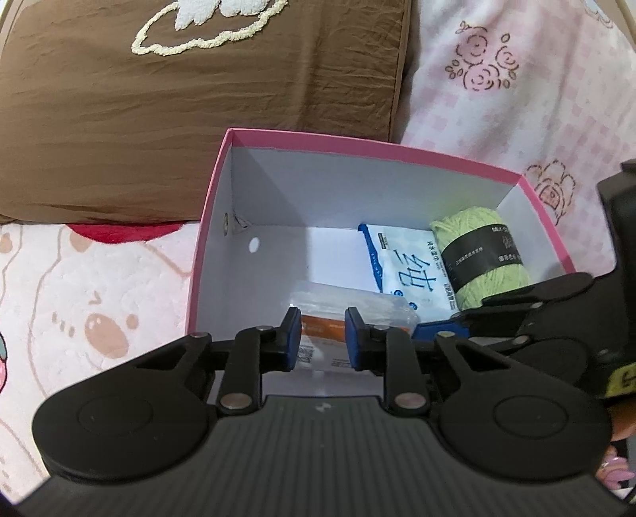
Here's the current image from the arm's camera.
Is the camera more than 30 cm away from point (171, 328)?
No.
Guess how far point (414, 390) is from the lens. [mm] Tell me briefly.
From the lens, point (414, 390) is about 63 mm away.
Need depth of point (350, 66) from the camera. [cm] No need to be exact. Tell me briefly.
The camera is separated from point (350, 66) by 21 cm.
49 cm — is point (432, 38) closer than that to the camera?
Yes.
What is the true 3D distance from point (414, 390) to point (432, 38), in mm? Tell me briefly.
Measured in 3D, the distance from point (414, 390) to point (432, 38) is 311 mm.
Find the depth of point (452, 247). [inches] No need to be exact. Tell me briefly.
In camera coordinates, point (452, 247) has a depth of 10 in.
